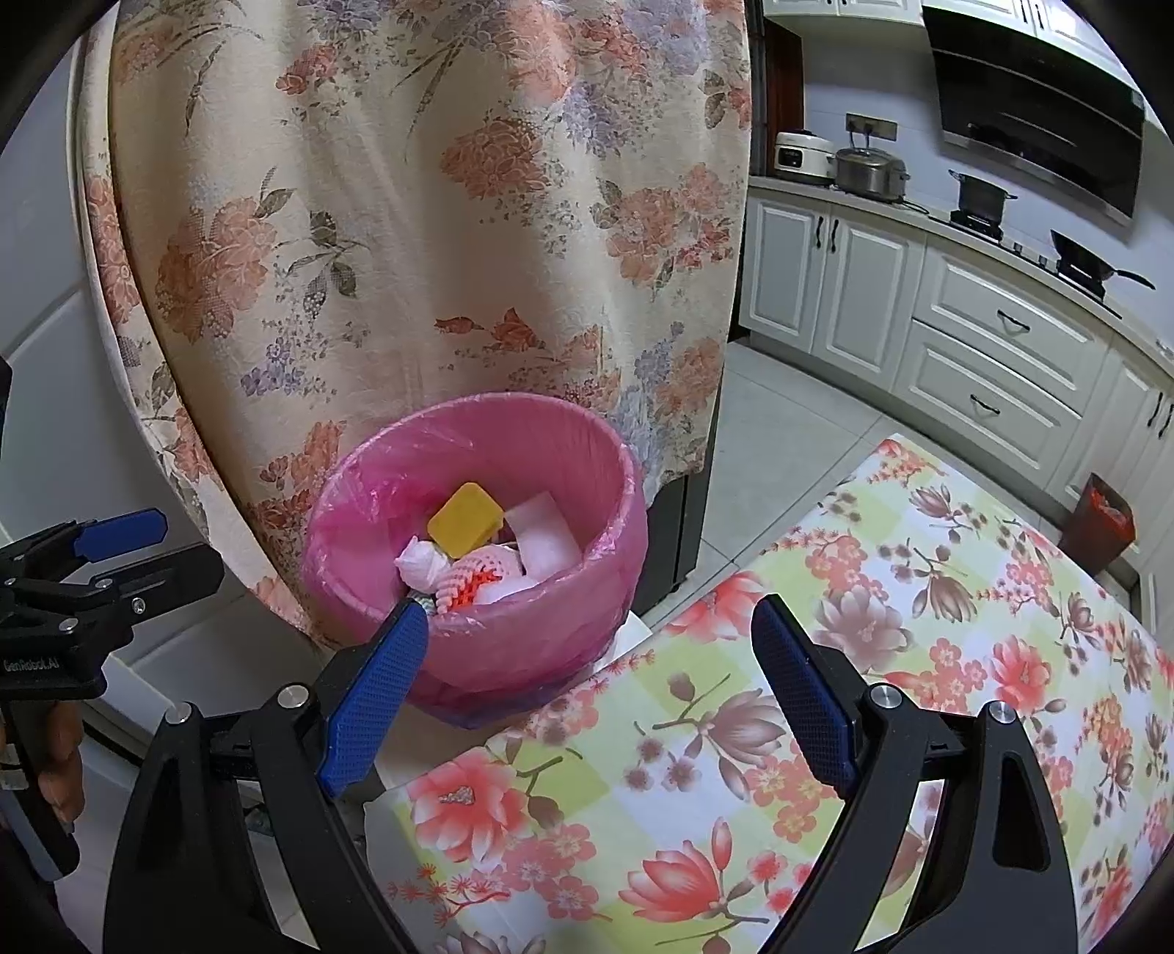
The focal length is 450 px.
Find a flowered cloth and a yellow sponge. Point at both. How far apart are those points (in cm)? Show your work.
Flowered cloth: at (881, 588), depth ≈ 29.6 cm
Yellow sponge: at (467, 520), depth ≈ 42.1 cm
Difference in the image plane ≈ 35.0 cm
Depth difference = 42.1 - 29.6 = 12.5 cm
Straight-line distance = √(difference in the image plane² + depth difference²) = √(35.0² + 12.5²) = 37.2 cm
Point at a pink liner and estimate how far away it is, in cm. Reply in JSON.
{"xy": [514, 419], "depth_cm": 40.1}
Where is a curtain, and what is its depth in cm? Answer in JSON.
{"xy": [404, 221], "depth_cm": 29.1}
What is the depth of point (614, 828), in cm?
19.9
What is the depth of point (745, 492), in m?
1.253
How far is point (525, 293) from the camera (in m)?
0.356
